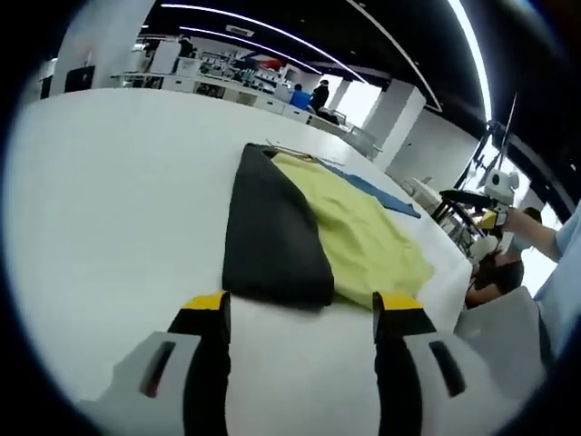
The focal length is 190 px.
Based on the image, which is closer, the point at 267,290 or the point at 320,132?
the point at 267,290

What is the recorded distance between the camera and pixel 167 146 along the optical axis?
287 mm

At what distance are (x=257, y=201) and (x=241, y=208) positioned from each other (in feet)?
0.080

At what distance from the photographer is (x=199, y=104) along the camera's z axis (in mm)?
587

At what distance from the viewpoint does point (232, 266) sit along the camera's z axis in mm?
157

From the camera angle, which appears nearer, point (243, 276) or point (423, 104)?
point (243, 276)

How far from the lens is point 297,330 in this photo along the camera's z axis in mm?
141

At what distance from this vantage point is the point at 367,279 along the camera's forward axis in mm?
207

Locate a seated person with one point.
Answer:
(495, 268)

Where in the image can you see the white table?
[110,182]

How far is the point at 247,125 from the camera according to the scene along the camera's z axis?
562 mm

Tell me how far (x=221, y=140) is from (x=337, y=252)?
0.351 meters

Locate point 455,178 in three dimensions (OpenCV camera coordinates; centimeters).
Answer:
(374.2, -85.2, 339.1)

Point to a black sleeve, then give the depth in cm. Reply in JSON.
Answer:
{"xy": [272, 227], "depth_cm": 20.7}

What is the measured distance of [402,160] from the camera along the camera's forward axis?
4.496m

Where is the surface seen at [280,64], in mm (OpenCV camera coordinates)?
(-645, -5305, 5217)

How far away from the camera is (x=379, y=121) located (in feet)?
12.783

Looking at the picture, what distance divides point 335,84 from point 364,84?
1210 mm

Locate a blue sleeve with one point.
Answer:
(381, 193)

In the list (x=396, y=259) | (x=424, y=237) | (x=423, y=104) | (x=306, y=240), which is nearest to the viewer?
(x=306, y=240)

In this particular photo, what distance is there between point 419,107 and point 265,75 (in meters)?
4.751
